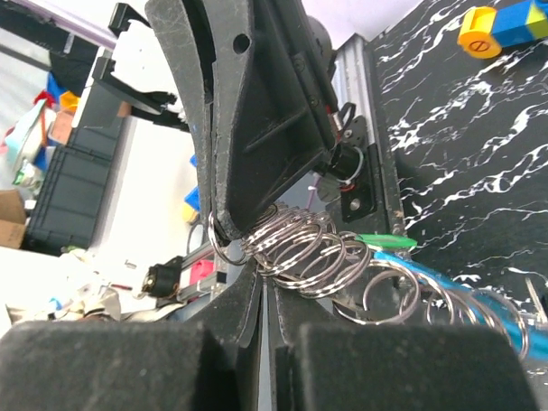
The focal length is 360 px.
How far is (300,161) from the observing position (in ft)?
0.571

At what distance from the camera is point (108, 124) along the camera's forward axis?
42.84 inches

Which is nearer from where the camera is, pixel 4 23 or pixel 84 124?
pixel 4 23

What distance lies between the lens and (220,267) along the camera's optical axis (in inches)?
37.56

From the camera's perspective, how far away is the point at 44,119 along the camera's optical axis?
7.563 ft

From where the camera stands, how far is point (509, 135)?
0.428 m

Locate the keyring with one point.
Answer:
(297, 250)

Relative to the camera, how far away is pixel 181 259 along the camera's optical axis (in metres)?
1.173

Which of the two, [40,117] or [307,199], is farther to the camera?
[40,117]

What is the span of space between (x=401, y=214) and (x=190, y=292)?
721 millimetres

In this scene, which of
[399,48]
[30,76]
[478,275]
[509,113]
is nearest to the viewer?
[478,275]

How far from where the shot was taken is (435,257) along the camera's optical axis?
460mm

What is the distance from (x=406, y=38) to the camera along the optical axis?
0.627m

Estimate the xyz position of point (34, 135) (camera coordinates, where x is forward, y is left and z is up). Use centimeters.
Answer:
(221.4, 151.9, 44.1)

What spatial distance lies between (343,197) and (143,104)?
363mm

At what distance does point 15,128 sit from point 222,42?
2.667 meters

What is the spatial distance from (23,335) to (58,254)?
8.061 feet

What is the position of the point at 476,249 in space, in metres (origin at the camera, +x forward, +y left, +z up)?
(0.420, -0.241, -0.053)
